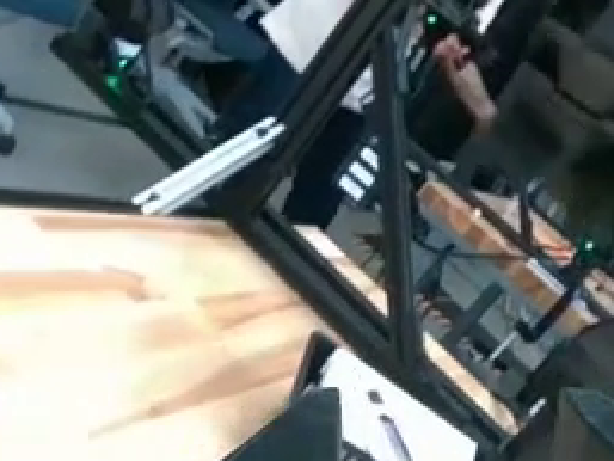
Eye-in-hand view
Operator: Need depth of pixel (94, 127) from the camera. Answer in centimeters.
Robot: Approximately 326.9 centimeters.
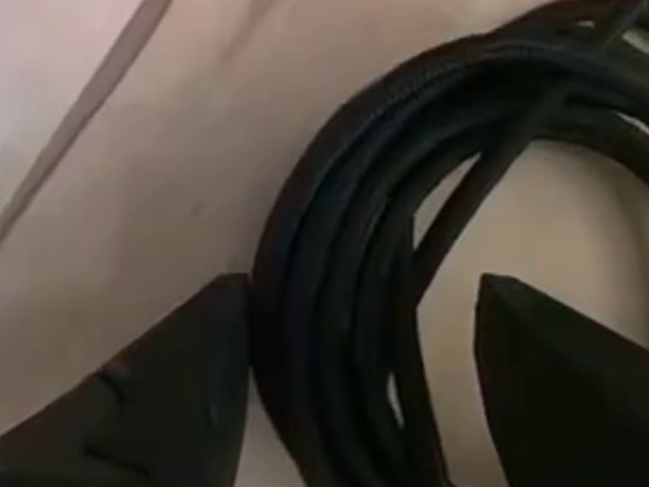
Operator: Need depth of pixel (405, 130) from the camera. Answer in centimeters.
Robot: Approximately 10.8 centimeters.
